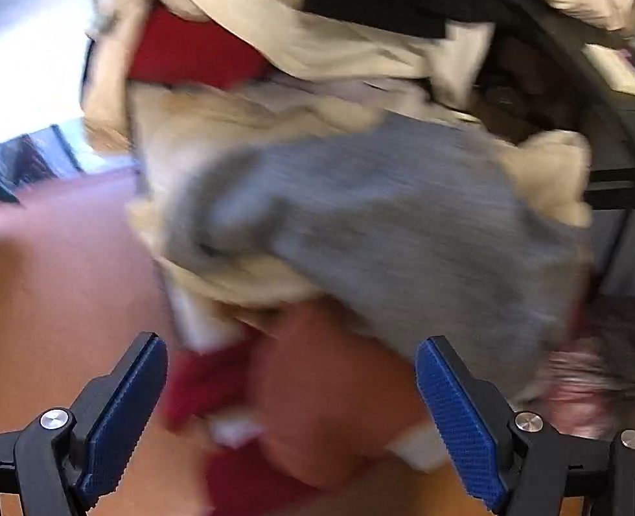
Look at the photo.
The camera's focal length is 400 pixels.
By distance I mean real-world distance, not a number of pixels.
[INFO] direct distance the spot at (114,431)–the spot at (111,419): 3 mm
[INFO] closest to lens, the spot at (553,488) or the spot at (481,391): the spot at (553,488)
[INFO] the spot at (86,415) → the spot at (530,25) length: 703 mm
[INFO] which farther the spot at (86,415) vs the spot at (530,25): the spot at (530,25)
